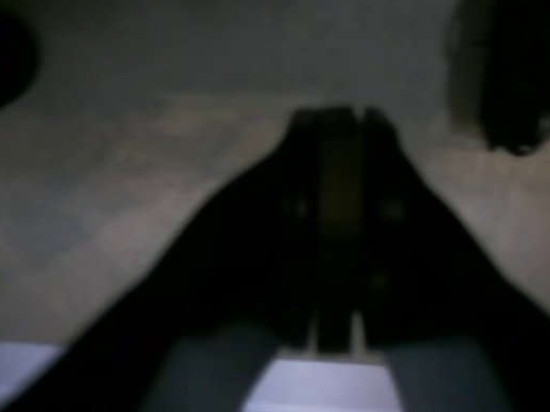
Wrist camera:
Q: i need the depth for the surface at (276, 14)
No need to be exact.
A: Around 25 inches
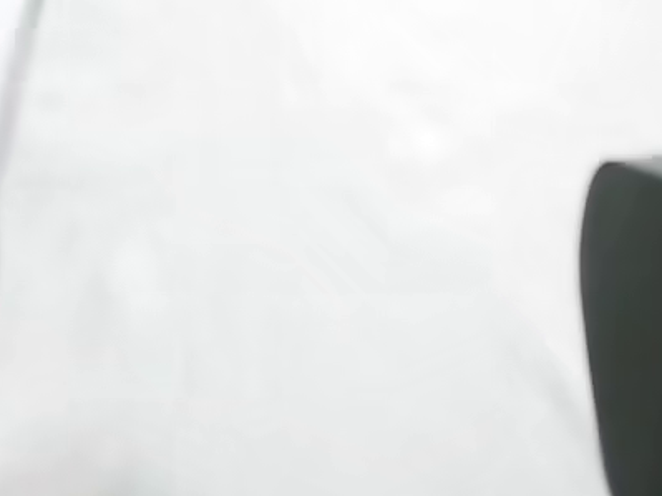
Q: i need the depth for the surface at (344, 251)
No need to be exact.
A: Around 10 inches
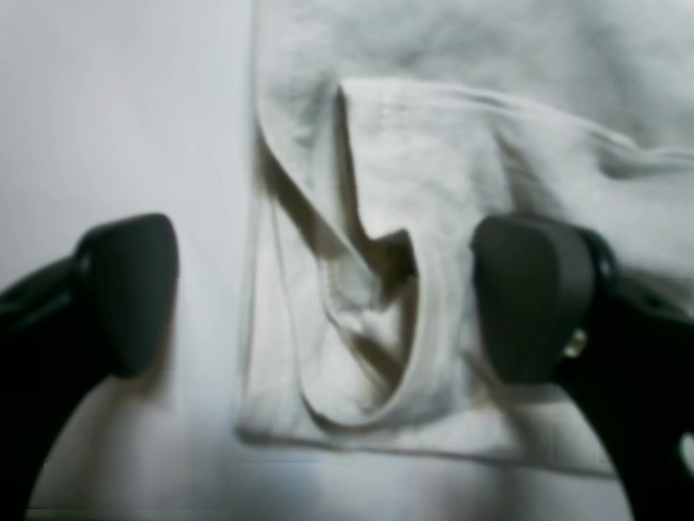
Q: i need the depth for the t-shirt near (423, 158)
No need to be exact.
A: Around 4 inches
